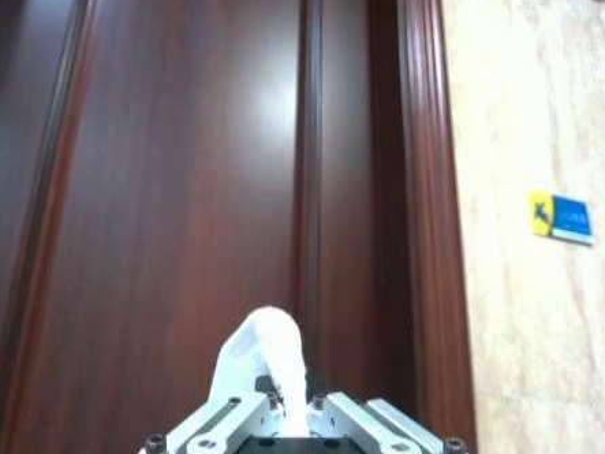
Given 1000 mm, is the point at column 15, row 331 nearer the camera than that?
yes
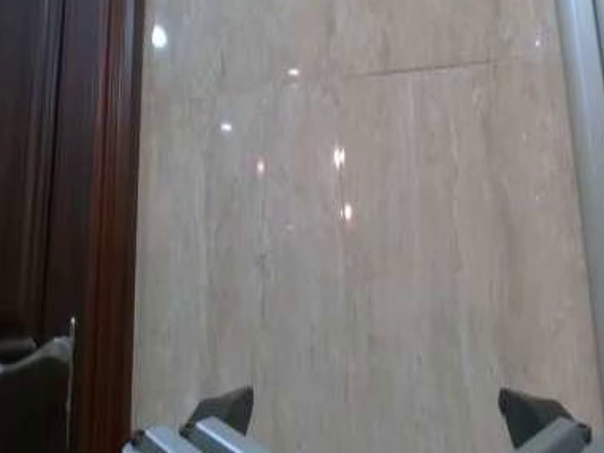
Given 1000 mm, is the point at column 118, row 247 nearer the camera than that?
yes
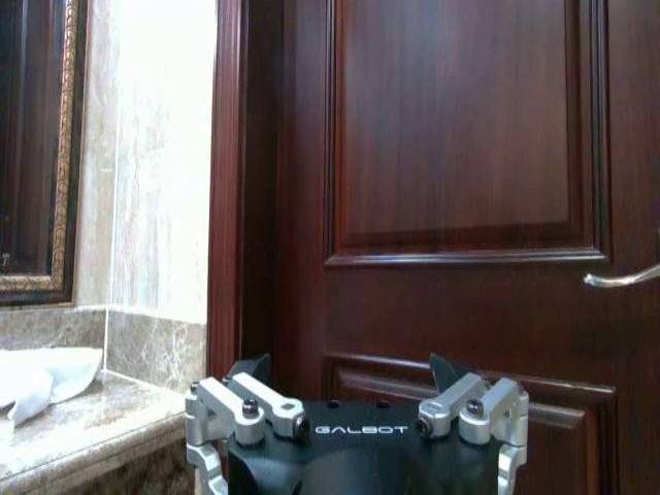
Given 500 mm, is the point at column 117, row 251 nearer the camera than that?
no
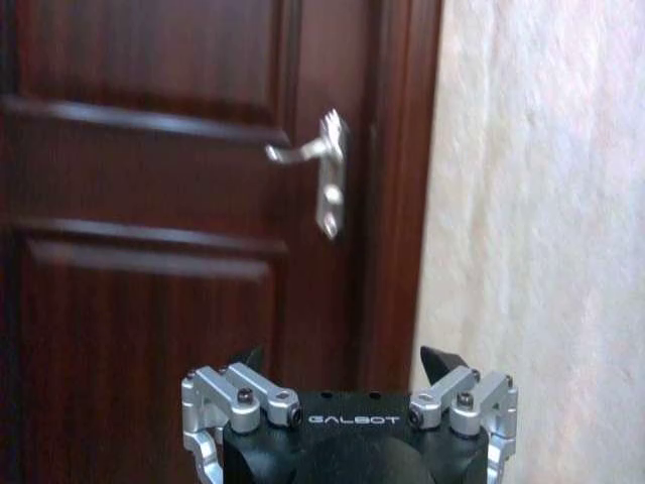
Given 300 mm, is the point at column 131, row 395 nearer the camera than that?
no
